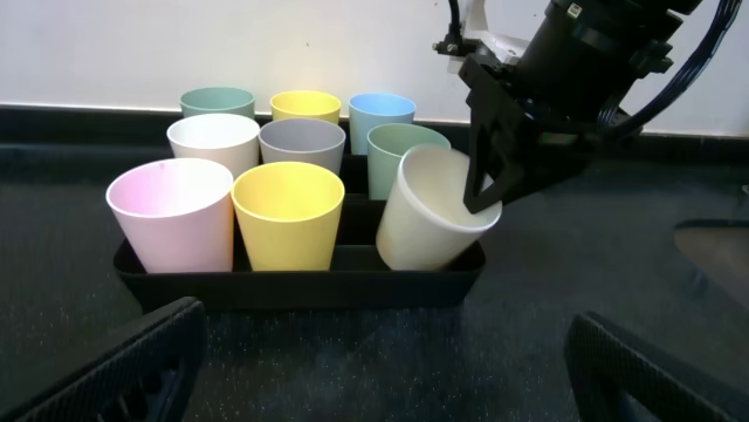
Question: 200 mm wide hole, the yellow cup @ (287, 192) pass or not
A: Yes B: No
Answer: A

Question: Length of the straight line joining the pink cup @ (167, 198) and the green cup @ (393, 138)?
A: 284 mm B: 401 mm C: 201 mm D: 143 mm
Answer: C

